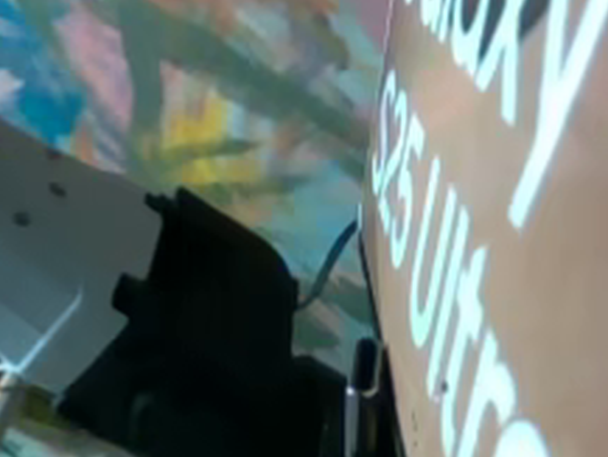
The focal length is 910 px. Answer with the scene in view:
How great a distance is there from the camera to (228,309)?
1.039 feet

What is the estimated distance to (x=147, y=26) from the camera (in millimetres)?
1081

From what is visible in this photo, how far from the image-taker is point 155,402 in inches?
11.75

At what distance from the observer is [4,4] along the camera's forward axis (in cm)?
113.3

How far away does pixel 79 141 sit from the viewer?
1.32m

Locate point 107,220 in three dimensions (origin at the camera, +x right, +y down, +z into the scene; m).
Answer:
(-0.064, -0.002, 0.301)

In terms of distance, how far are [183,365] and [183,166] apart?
1.00 metres

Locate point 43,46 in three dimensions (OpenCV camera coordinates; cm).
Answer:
(-32.6, -22.7, 117.5)

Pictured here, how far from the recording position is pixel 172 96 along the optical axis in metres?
1.17

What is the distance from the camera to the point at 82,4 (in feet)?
3.57

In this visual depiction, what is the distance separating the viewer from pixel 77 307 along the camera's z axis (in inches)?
11.13

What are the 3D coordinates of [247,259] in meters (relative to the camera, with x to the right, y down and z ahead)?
(-0.020, 0.012, 0.331)

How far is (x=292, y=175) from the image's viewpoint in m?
1.22
